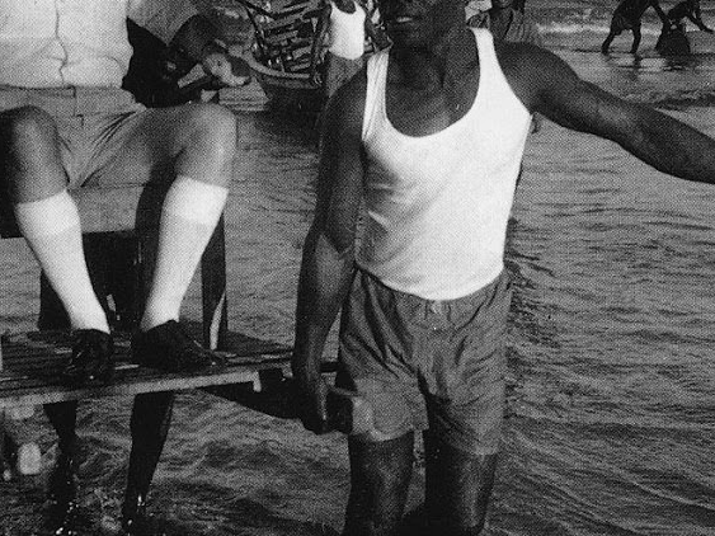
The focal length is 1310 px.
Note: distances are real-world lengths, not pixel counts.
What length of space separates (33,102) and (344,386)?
1535 millimetres

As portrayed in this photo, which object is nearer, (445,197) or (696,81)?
(445,197)

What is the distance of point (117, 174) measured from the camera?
4.40 metres

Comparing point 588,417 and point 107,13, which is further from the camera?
point 588,417

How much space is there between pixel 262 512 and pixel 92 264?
1.25 metres

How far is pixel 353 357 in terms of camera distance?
365cm

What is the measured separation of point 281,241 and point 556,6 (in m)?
31.6

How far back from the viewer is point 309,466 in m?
5.95

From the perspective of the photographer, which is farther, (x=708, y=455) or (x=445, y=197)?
(x=708, y=455)

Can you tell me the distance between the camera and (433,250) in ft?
11.7

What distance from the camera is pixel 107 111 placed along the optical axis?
175 inches

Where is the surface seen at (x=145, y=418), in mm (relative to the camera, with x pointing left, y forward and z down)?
(805, 4936, 572)

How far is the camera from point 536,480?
5.68 meters

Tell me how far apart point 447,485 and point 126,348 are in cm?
126

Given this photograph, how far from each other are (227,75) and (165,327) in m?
0.88

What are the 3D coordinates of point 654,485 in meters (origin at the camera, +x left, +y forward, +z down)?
(-1.23, 5.62, 0.91)

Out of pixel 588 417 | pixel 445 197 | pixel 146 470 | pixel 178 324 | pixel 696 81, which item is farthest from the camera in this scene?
pixel 696 81

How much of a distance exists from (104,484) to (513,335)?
293cm

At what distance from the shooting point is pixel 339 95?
3.64 m

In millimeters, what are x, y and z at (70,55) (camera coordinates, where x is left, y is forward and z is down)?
(987, 4456, -732)

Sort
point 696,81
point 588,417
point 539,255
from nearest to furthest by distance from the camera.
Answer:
point 588,417 < point 539,255 < point 696,81

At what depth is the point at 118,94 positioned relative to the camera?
4.46 m

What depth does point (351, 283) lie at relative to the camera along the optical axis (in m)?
3.71
